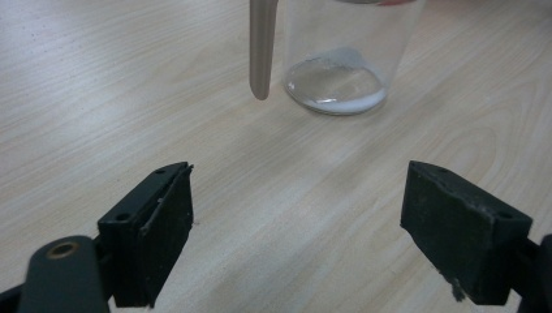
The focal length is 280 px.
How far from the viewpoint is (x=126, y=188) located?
0.157 m

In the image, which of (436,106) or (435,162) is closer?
(435,162)

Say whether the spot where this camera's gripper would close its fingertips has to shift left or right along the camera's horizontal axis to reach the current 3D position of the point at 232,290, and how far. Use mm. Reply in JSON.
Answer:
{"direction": "left", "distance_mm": 29}

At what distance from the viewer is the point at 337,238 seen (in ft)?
0.466

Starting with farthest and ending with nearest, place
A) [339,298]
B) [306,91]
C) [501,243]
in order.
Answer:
[306,91]
[339,298]
[501,243]

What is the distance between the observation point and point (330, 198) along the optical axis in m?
0.156

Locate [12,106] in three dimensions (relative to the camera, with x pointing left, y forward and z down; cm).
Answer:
(18.2, 19.4, -3.5)

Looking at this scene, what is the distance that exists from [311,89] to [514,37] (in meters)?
0.223

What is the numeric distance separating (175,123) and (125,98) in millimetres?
48

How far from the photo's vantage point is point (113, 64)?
227mm

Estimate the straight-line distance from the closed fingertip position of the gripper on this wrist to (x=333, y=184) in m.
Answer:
0.055

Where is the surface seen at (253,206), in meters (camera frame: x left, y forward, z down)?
(0.012, 0.151, 0.027)

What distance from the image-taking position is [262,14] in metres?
0.133

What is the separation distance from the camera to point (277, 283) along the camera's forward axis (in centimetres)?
12.7

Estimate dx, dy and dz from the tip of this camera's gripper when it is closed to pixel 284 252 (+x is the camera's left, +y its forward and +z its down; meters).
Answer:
(0.006, 0.023, 0.039)

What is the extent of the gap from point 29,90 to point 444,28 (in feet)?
1.179

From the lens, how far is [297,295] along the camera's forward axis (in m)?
0.124

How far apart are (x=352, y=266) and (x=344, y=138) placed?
82 millimetres

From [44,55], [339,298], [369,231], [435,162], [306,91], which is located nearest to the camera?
[339,298]

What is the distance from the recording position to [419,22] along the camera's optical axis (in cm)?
28.0

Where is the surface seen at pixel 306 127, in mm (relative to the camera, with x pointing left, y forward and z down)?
(-20, 189, -20)

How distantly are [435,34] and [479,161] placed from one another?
0.500ft

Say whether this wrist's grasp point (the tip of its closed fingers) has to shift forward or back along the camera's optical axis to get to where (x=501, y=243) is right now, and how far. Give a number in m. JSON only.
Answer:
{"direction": "back", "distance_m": 0.051}

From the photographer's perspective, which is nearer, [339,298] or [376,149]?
[339,298]

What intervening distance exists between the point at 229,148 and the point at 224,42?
0.123m

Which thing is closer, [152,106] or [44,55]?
[152,106]

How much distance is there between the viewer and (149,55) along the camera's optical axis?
23.7 cm
